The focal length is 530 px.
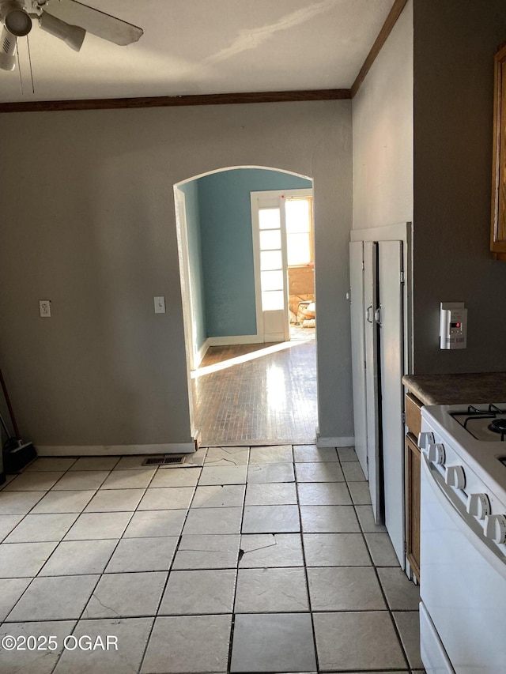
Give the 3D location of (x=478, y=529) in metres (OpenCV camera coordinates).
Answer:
(0.54, 0.46, 1.26)

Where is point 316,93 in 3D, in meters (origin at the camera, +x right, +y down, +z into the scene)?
(0.42, -1.59, 3.43)

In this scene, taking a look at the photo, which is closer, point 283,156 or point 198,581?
point 198,581

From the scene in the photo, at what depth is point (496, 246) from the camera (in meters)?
2.12

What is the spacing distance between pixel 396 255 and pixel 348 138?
1.56m

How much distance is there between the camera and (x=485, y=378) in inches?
86.0

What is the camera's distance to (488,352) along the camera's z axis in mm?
2273

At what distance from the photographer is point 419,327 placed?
7.34 ft

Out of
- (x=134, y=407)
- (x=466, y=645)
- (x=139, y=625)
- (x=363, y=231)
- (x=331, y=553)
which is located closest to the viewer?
(x=466, y=645)

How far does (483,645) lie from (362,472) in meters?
2.13

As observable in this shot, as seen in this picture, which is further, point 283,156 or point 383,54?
point 283,156

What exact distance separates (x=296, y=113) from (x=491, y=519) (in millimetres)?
2993

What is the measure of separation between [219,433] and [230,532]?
1455mm

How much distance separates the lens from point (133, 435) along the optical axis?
3.87 metres

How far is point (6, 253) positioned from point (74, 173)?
74 cm

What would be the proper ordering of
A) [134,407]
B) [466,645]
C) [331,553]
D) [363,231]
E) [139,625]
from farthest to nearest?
1. [134,407]
2. [363,231]
3. [331,553]
4. [139,625]
5. [466,645]

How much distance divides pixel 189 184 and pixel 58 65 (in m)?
4.01

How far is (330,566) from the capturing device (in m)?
2.43

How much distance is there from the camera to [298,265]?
9.67m

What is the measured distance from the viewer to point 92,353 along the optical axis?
3771mm

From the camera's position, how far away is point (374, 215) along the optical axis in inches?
115

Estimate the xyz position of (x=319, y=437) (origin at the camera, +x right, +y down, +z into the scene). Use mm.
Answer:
(479, 729, 3816)

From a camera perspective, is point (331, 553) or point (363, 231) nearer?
point (331, 553)
